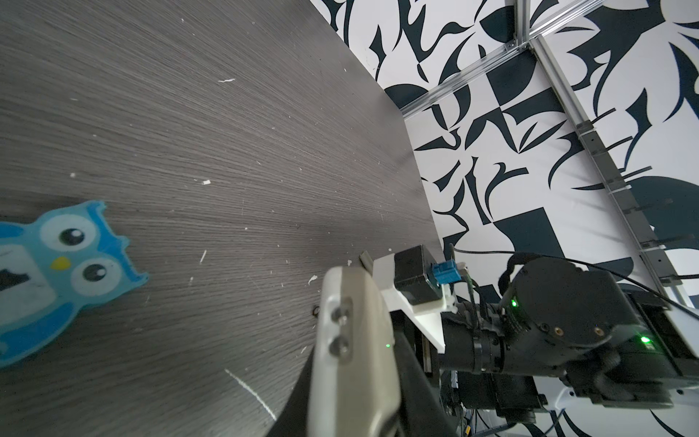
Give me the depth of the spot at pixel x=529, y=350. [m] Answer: 0.192 m
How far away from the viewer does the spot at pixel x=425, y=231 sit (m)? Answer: 0.674 m
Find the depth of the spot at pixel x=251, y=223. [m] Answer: 0.223 m
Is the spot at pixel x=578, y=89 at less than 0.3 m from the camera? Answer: No
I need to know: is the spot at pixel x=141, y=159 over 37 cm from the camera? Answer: No
